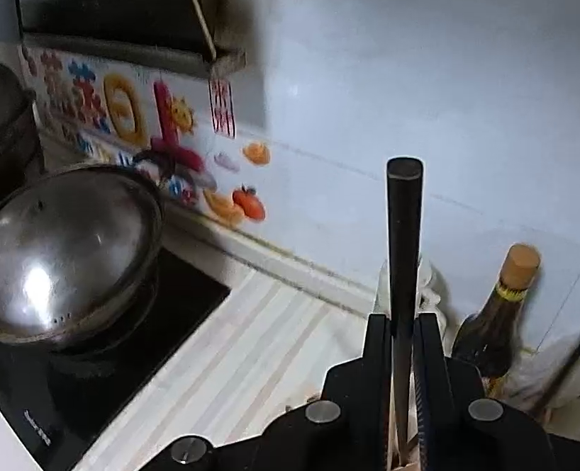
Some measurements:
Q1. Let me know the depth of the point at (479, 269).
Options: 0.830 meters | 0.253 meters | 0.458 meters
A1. 0.458 meters

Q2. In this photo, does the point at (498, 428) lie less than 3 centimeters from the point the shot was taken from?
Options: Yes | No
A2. No

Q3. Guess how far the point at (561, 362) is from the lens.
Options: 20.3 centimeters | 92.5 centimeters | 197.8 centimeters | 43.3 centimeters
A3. 43.3 centimeters

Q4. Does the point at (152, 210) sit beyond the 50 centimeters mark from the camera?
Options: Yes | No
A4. Yes

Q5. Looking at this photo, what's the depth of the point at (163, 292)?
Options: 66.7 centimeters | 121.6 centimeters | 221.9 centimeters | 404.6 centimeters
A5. 66.7 centimeters

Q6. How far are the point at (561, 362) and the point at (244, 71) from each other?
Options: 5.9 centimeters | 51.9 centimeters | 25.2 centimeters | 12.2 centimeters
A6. 51.9 centimeters

